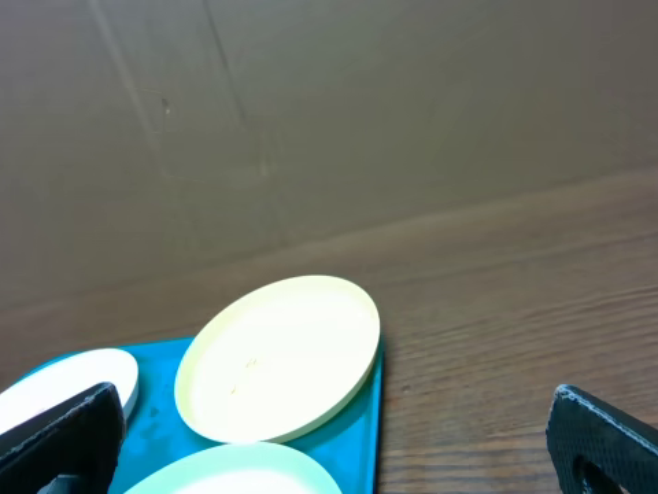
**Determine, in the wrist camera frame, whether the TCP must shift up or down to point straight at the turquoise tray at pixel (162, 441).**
Down, as the camera sees it.

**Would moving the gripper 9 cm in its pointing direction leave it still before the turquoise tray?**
yes

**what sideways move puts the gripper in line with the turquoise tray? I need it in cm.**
Looks like 14.1 cm to the left.

